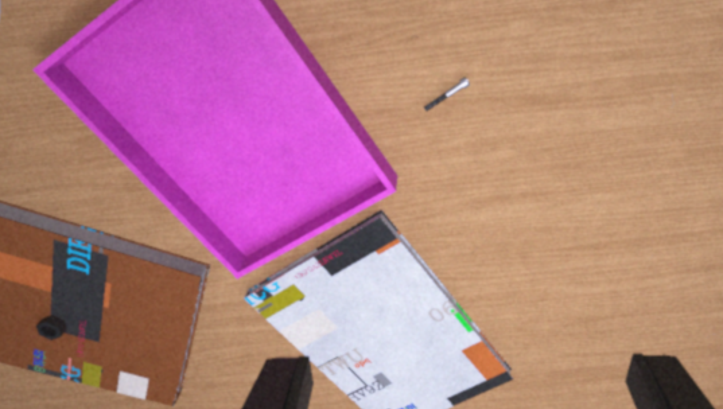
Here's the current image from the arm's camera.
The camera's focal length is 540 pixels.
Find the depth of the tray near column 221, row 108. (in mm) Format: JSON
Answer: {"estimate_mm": 349}
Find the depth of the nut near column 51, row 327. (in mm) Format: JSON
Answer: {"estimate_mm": 425}
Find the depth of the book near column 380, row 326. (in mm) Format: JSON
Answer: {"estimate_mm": 410}
